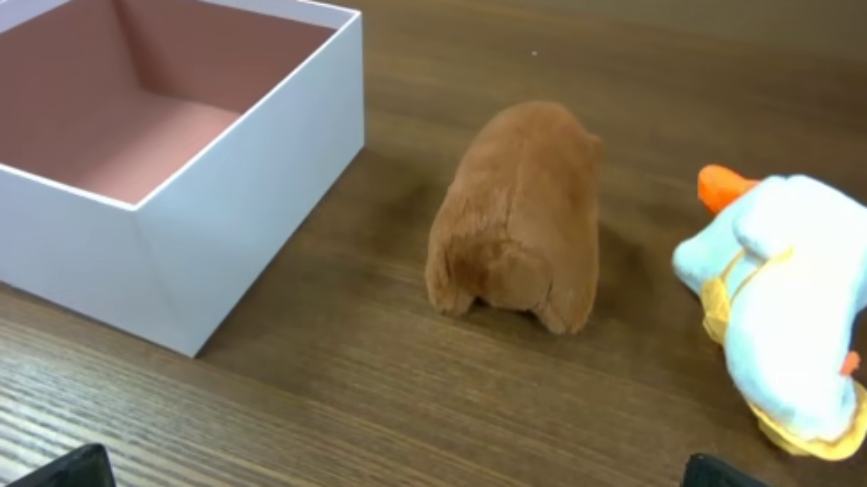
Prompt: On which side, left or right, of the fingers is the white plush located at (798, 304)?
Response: Right.

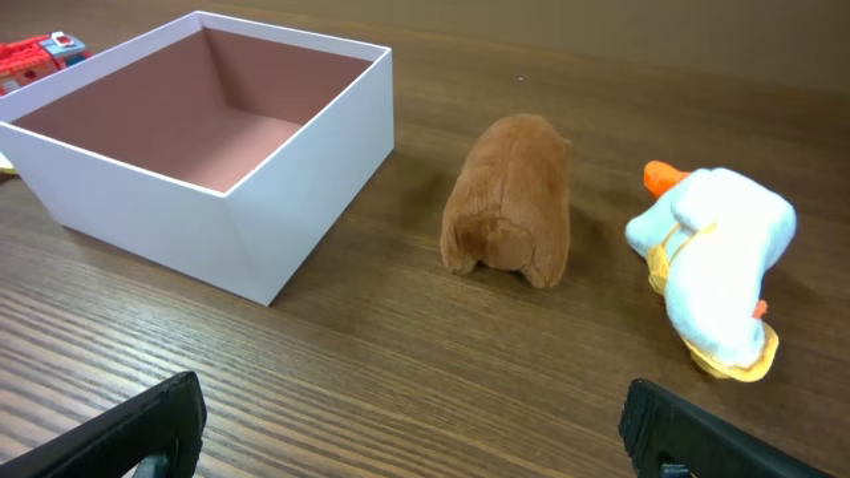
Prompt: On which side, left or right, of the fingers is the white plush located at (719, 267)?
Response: Right.

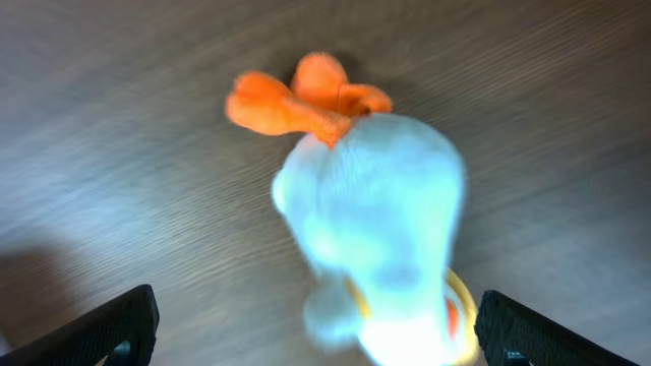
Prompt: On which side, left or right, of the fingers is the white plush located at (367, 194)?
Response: Right.

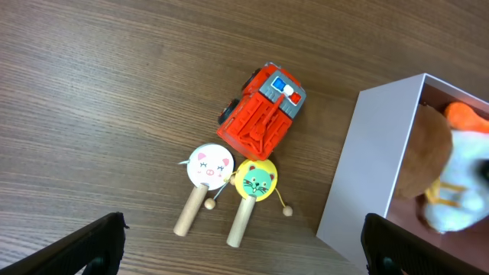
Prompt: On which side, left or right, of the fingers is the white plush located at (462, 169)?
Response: Right.

